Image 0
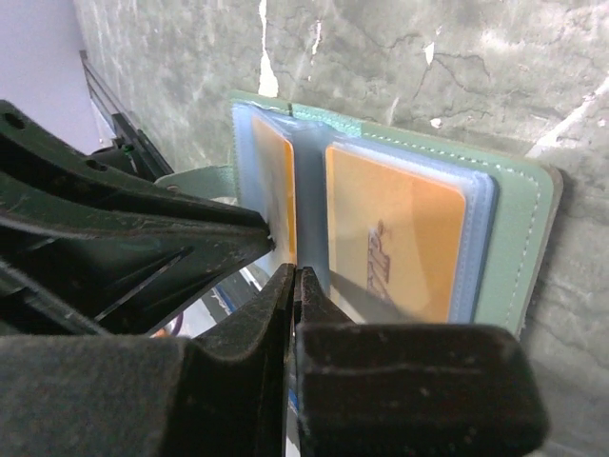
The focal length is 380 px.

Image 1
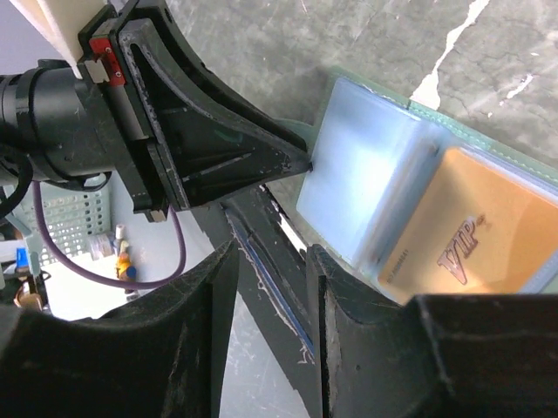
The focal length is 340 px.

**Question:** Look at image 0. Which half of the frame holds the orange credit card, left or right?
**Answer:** Right.

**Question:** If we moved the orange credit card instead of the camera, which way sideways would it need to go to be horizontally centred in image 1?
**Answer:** Left.

